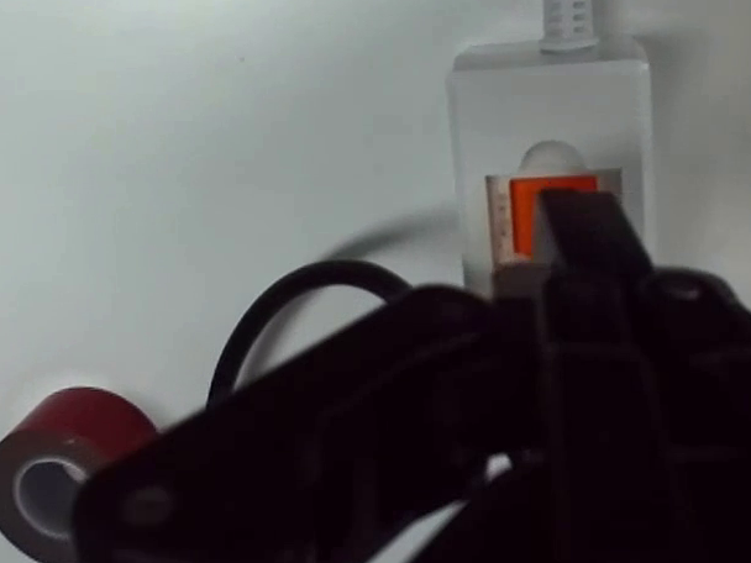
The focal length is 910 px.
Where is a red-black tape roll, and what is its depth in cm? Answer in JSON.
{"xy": [85, 426], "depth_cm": 28.4}
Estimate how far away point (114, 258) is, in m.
0.287
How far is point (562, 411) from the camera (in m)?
0.094
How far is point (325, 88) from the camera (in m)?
0.262
